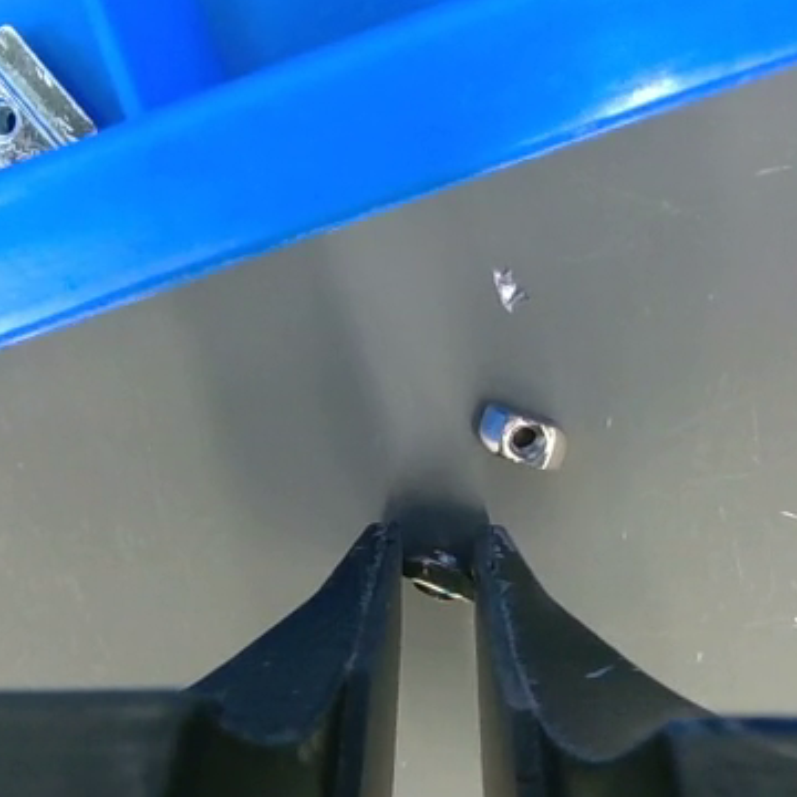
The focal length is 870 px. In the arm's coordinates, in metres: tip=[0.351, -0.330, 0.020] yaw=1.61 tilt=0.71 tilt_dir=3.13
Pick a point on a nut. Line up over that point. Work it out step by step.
Nut: at (521, 439)
Spot straight below the gripper: (437, 542)
Gap right in the image ≈ 0.015 m
Gap up in the image ≈ 0.018 m
Image right, in the arm's axes = (cos(yaw), sin(yaw)) = (cos(1.61), sin(1.61)) = (-0.039, 0.999)
Image up, in the arm's axes = (-sin(yaw), cos(yaw)) = (-0.999, -0.039)
Move = gap right × image right + gap up × image up = 0.015 × (-0.039, 0.999) + 0.018 × (-0.999, -0.039) = (-0.019, 0.014) m
New position = tip + move = (0.351, -0.330) + (-0.019, 0.014) = (0.332, -0.316) m
Length of the move = √((-0.019)² + 0.014²) = 0.024 m
Already lined up (within 0.02 m)? 0.024 ≥ 0.02, so no
